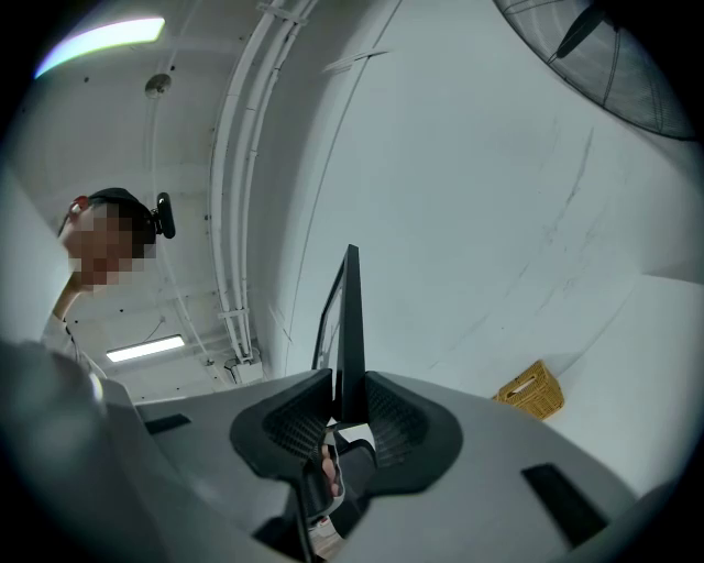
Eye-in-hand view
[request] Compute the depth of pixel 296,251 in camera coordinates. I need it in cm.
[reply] Roughly 131 centimetres
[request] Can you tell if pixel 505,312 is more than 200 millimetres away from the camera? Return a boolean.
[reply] True
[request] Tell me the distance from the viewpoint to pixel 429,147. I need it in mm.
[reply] Roughly 456 millimetres
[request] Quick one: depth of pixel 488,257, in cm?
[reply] Roughly 41 centimetres
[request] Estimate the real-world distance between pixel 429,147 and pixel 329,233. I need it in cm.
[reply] Roughly 67 centimetres
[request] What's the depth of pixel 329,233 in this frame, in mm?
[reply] Roughly 957 millimetres
